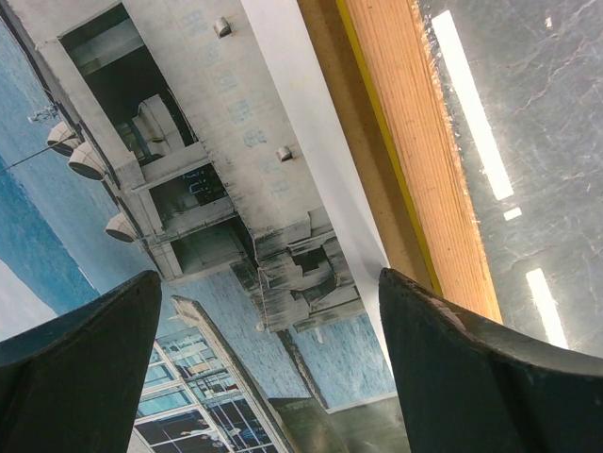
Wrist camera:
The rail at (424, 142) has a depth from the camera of 127 mm.
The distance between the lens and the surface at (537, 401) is 63 mm.
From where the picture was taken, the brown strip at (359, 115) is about 130 mm away.
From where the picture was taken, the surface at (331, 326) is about 165 mm away.
